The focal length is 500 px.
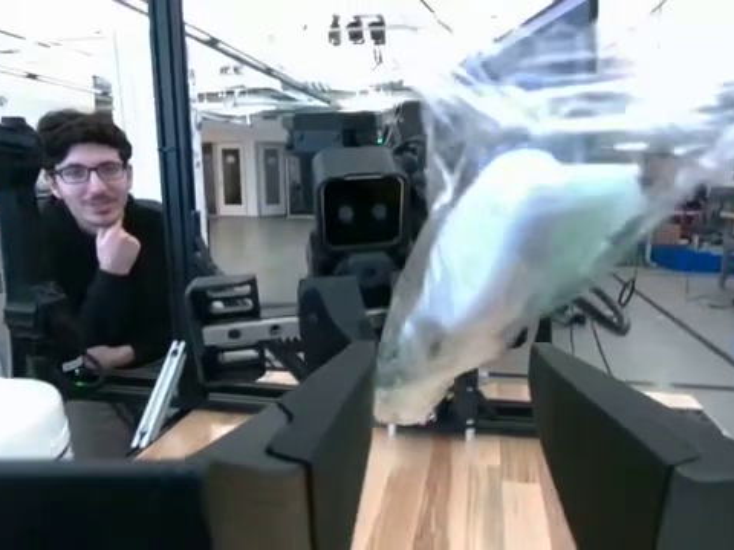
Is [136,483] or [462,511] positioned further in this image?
[462,511]

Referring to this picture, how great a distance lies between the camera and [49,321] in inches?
30.64

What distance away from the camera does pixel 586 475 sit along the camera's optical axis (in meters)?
0.076

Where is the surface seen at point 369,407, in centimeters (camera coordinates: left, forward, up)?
(-0.1, 9.4, -2.5)

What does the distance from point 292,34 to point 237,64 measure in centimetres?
52.3

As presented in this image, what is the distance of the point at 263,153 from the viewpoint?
168.62 inches

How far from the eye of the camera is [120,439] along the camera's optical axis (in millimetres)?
681

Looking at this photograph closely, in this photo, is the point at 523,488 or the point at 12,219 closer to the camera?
the point at 523,488

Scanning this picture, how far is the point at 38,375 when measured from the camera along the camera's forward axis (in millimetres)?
800

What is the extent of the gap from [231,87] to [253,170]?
69.9cm

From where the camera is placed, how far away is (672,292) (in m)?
4.659

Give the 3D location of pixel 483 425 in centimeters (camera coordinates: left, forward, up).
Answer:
(-16.0, 66.4, -20.5)

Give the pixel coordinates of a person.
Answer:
(92, 229)

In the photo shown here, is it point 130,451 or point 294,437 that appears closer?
point 294,437

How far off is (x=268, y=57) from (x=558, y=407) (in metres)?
4.582

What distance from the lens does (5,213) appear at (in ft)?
2.495

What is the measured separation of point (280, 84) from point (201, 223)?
3.840 m

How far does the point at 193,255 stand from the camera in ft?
2.328
